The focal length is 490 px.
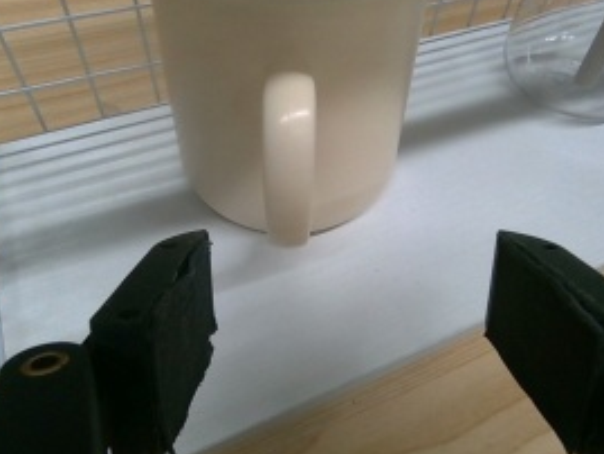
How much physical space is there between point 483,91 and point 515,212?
7.7 centimetres

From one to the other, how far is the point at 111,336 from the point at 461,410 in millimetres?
131

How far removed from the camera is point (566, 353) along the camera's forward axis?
0.247 ft

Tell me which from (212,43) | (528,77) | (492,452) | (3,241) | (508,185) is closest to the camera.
(212,43)

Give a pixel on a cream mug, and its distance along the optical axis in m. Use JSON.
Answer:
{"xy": [286, 93], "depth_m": 0.110}

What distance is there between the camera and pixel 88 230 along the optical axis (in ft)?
0.596

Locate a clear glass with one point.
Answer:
[600,46]

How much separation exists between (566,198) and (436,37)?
0.120 m

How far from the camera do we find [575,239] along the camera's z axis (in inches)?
7.38

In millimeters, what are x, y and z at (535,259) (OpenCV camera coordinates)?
(42, 6, 87)

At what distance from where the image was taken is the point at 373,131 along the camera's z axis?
155 millimetres

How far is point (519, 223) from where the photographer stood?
0.627ft

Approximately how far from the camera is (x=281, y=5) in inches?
4.52

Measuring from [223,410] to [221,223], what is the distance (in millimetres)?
70

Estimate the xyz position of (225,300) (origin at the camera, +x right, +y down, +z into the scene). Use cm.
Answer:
(-2.6, 2.5, 16.6)

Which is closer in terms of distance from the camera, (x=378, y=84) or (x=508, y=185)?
(x=378, y=84)

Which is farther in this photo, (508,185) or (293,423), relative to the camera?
(508,185)

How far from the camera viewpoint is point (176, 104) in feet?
0.513

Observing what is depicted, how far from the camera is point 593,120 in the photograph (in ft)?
0.738
